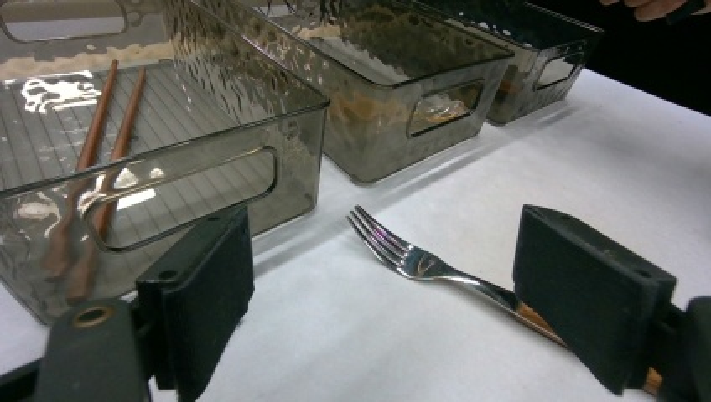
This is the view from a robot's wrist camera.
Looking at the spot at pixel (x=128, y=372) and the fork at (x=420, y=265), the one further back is the fork at (x=420, y=265).
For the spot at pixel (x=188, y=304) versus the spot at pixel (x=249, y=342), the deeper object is the spot at pixel (x=249, y=342).
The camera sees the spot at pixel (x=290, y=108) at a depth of 9 inches.
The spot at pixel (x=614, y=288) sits 3 inches from the camera.
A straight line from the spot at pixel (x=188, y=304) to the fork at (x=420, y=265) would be 6 inches long.
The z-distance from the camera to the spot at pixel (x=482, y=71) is 11 inches.
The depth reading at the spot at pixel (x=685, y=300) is 9 inches.
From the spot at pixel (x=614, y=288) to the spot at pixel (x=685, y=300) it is 9 inches.
